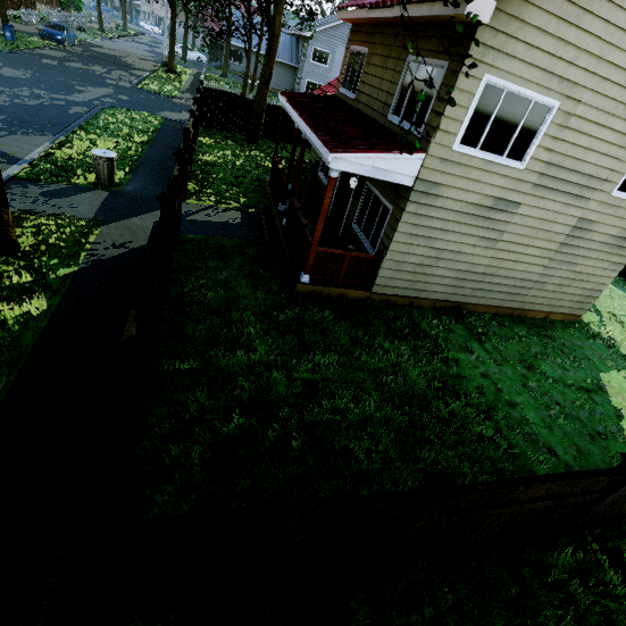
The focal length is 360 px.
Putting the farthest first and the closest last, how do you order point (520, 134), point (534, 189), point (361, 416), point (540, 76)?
point (534, 189) > point (520, 134) > point (540, 76) > point (361, 416)

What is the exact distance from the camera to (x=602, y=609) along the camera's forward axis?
4611mm

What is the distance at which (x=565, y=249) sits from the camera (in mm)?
9802

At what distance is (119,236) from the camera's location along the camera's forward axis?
9426 mm

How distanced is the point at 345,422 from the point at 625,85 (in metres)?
9.04

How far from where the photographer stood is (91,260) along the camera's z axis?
8.34 m

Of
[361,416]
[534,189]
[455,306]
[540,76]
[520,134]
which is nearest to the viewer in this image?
[361,416]

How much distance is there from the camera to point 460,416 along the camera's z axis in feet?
21.7

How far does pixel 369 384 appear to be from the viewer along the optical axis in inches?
275

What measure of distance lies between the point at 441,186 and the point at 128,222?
8162mm

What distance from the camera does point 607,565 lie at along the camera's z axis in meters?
4.96

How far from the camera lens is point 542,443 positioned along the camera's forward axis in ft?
22.6

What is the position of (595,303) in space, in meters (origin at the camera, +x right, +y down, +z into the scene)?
(11.24, -0.36, 13.82)

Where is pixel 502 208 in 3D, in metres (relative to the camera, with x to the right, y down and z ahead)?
(4.64, -2.54, 8.58)

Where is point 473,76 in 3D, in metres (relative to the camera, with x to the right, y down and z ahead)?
(3.05, -4.47, 6.68)

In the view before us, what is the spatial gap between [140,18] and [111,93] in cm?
7911

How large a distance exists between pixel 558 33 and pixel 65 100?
21.1m

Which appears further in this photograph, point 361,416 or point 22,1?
point 22,1

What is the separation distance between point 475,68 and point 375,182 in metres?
3.49

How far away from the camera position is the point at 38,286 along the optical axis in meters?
7.31

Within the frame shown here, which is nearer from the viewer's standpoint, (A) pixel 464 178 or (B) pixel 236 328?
(B) pixel 236 328

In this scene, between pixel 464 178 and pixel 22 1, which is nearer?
pixel 464 178

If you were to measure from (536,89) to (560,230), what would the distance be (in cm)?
389
